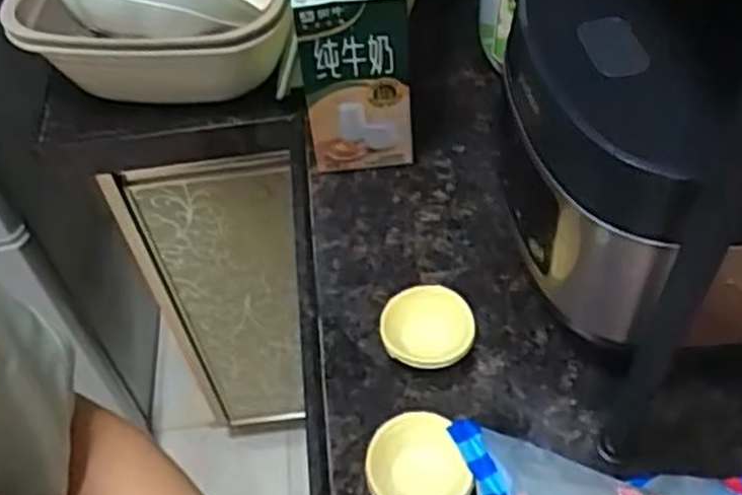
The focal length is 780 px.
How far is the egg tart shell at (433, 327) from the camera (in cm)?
59.5
